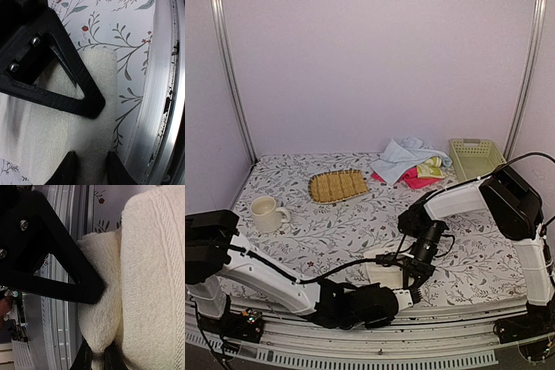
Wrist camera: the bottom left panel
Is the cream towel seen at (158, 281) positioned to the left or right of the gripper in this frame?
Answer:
Right.
